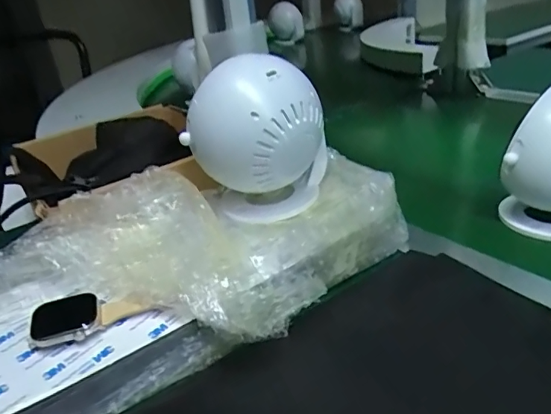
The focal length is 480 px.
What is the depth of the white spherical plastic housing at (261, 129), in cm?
38.2
